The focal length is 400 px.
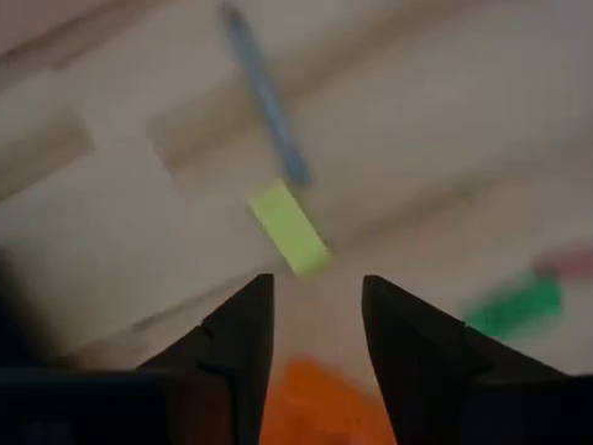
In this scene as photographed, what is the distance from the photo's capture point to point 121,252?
214 millimetres

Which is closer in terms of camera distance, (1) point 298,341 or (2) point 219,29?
(2) point 219,29

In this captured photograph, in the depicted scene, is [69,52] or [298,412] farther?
[298,412]

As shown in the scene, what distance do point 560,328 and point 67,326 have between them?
0.884 feet

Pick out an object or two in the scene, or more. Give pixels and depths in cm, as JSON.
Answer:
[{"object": "grey crayon", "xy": [264, 100], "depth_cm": 19.2}, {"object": "yellow eraser", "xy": [289, 228], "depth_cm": 20.0}]

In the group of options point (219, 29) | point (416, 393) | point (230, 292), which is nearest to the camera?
point (416, 393)

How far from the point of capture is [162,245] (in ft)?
0.696

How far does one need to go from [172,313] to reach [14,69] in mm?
149

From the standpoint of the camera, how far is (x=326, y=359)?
0.720 ft

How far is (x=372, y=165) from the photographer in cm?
19.7

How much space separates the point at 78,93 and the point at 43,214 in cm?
6.8

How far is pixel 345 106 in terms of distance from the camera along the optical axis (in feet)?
0.630

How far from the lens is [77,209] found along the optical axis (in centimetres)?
21.1

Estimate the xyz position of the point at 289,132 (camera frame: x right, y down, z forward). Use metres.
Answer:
(-0.003, -0.044, 0.196)

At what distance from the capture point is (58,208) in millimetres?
212

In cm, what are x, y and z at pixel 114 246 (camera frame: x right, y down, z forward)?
(-9.9, 1.3, 21.4)

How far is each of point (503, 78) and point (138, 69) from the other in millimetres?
173

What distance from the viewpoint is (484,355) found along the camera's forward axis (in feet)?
0.208
